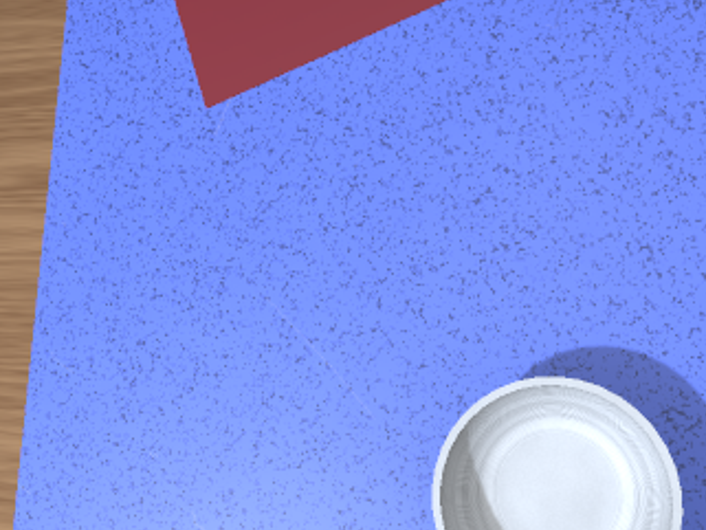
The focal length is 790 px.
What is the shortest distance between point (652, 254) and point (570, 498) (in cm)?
9.9

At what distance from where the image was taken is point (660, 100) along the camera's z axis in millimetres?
307

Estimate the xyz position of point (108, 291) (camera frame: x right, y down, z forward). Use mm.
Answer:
(-113, 13, 373)

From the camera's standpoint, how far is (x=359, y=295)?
0.334 meters

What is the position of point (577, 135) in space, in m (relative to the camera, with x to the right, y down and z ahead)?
(0.091, -0.052, 0.316)

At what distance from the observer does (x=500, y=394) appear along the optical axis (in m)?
0.282

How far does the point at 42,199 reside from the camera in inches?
47.77

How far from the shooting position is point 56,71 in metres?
1.243

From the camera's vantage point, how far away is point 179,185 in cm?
37.1

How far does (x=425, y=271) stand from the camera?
1.071 feet

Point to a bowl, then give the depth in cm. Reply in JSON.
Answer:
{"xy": [557, 502], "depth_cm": 29.1}

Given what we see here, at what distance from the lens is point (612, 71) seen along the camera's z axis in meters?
0.315

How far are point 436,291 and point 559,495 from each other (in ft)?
0.311
